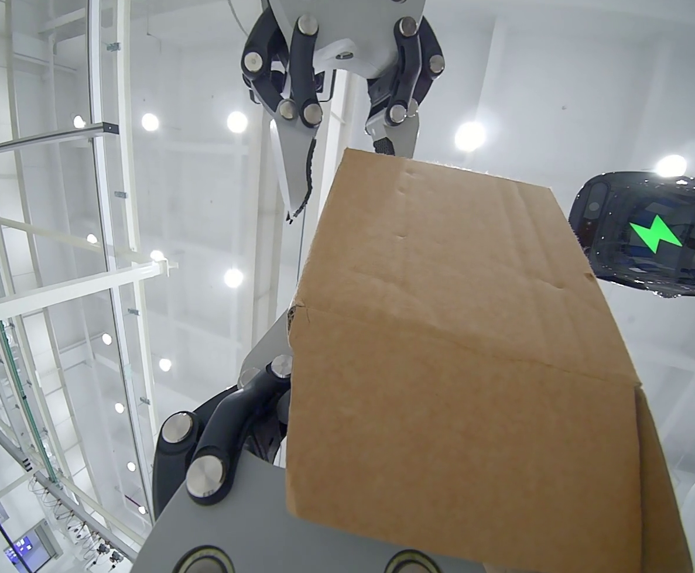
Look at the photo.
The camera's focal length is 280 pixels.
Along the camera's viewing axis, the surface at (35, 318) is 412.8 cm out.
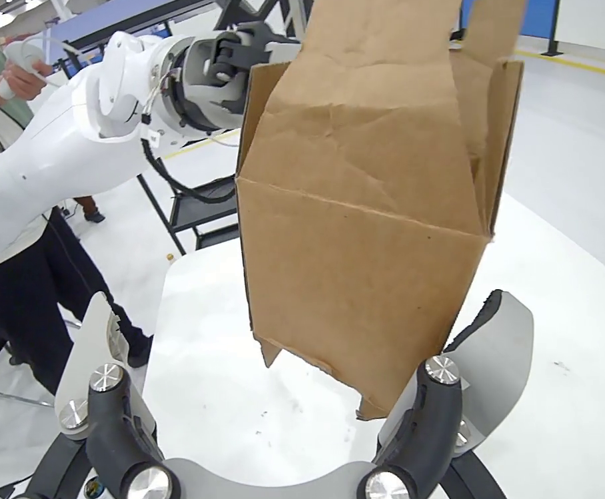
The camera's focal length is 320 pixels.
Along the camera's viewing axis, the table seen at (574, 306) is 35.8 cm out.
